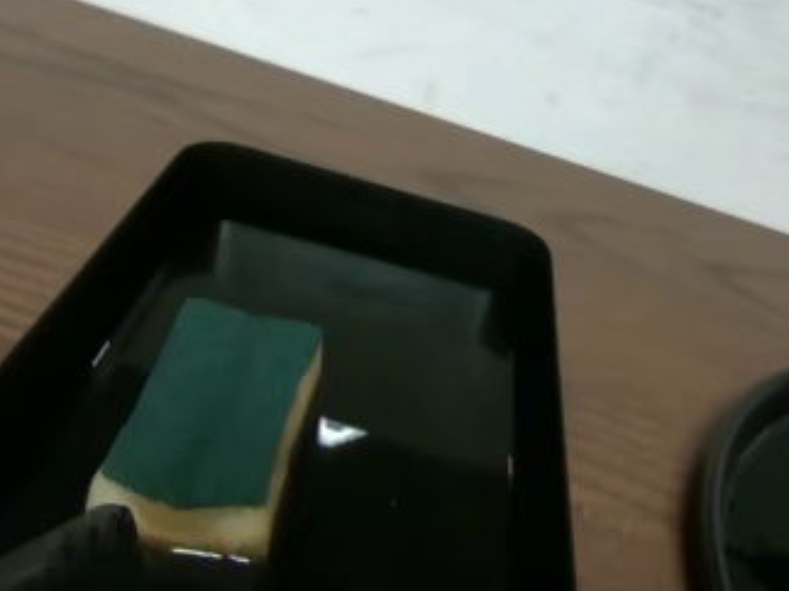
What's the grasp width for the sponge located at (199, 460)? In mm, please. No need to be exact.

52 millimetres

